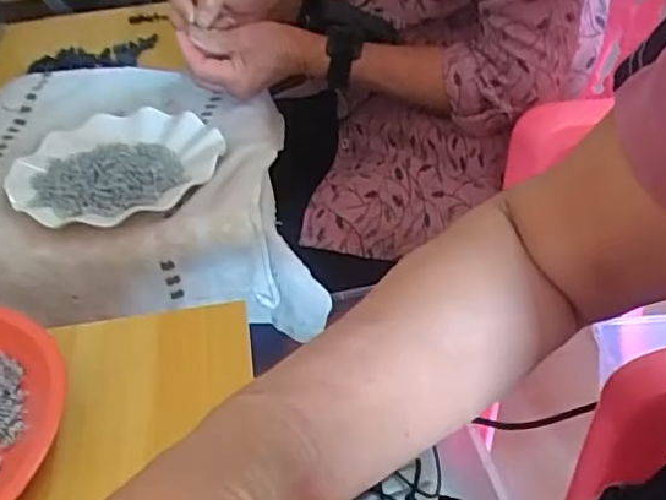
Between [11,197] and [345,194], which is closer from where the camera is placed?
[11,197]

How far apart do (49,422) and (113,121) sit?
38.8 centimetres

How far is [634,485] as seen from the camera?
0.47 m

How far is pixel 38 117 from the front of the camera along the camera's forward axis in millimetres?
734

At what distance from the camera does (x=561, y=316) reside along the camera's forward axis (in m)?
0.34

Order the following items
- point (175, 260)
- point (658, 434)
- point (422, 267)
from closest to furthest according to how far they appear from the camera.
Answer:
point (422, 267) < point (658, 434) < point (175, 260)

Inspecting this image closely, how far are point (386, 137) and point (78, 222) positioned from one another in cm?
34.1

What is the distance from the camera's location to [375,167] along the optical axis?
74.6 centimetres

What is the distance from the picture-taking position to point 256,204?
1.879 feet

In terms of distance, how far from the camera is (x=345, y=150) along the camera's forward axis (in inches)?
31.52

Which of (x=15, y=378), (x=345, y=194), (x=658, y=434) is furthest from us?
(x=345, y=194)

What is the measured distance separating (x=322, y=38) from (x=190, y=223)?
258 millimetres

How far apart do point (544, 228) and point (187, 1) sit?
0.54 meters

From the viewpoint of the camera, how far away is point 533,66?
631mm

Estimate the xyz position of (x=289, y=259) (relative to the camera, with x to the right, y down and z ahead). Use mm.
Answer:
(-36, 8, 575)

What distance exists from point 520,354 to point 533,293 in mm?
30

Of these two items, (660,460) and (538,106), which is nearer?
(660,460)

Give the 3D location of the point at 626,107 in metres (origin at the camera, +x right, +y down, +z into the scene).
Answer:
(0.121, -0.059, 0.287)

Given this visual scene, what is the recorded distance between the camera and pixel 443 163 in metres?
0.72

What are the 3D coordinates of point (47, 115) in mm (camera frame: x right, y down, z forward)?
(-307, -144, 739)

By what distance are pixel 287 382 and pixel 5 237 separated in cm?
38.9

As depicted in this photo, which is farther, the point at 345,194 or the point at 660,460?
the point at 345,194

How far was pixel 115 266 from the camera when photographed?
55.5cm
